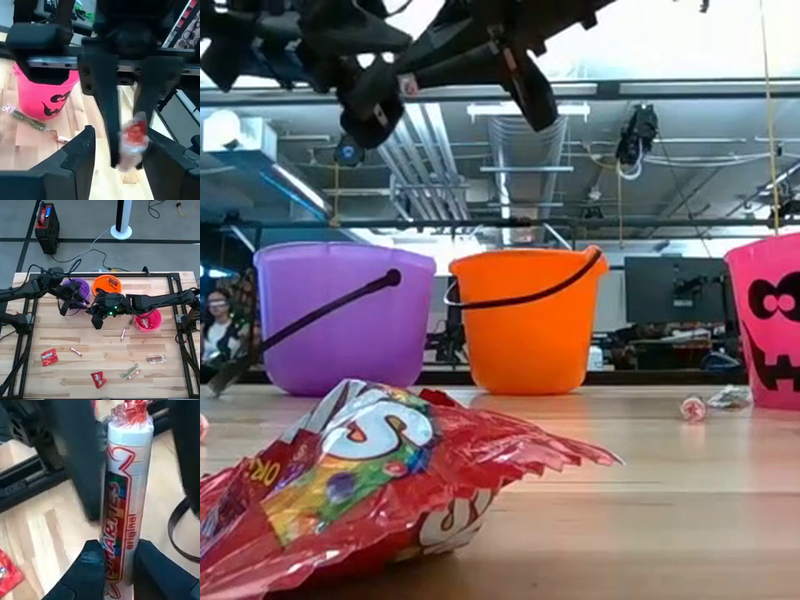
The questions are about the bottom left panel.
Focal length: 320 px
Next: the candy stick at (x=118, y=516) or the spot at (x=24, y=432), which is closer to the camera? the candy stick at (x=118, y=516)
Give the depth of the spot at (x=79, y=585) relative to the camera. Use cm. 7.2 cm
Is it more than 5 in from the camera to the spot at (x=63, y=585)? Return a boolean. false
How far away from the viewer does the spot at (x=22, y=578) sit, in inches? 16.4 in
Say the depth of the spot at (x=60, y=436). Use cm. 8.7 cm
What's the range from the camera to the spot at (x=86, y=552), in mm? 96 mm
